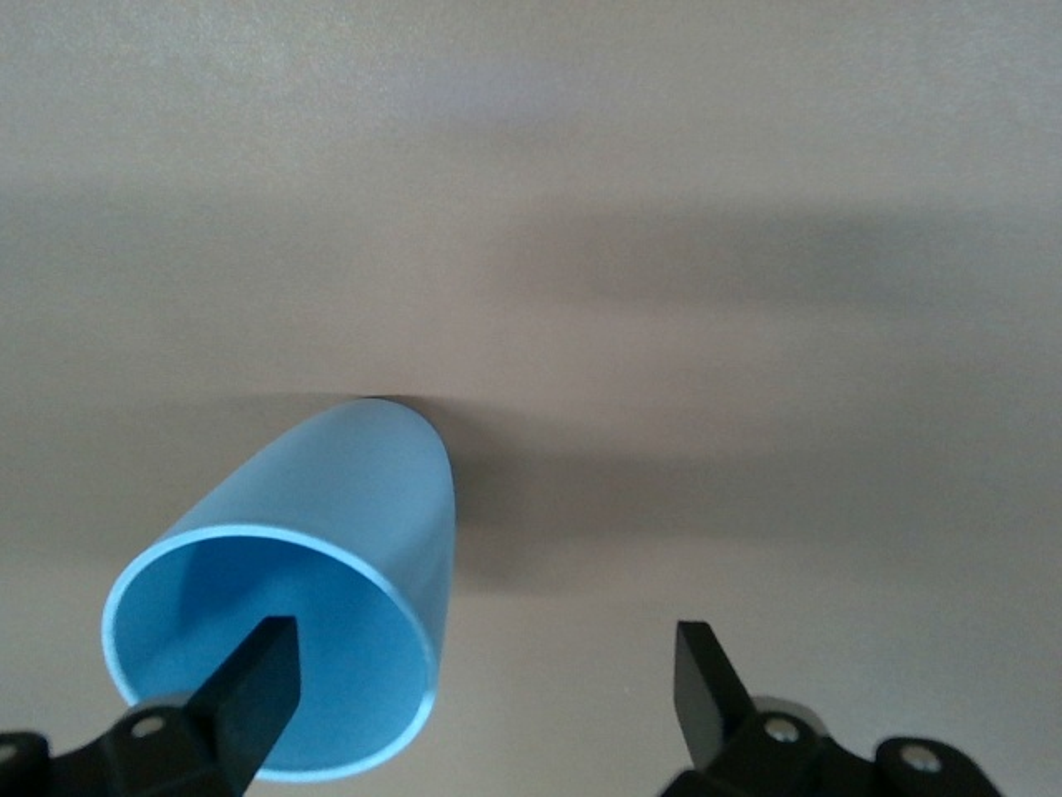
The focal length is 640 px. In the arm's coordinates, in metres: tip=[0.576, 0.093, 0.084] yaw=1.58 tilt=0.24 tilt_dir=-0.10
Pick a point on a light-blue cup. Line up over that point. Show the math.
Light-blue cup: pixel (329, 530)
Going straight down, the gripper lands at: (510, 477)
Error right in the image ≈ -0.035 m
Error up in the image ≈ 0.038 m (measured in the arm's xy plane; from this camera angle, the point appears below the landing spot)
Image right, in the arm's axes = (cos(yaw), sin(yaw)) = (cos(1.58), sin(1.58)) = (-0.009, 1.000)
Image up, in the arm's axes = (-sin(yaw), cos(yaw)) = (-1.000, -0.009)
Move = error right × image right + error up × image up = -0.035 × (-0.009, 1.000) + 0.038 × (-1.000, -0.009) = (-0.038, -0.035) m
New position = tip + move = (0.576, 0.093) + (-0.038, -0.035) = (0.538, 0.058) m
Length of the move = √((-0.038)² + (-0.035)²) = 0.052 m
Lined up before the move (within 0.02 m)? 0.052 ≥ 0.02, so no
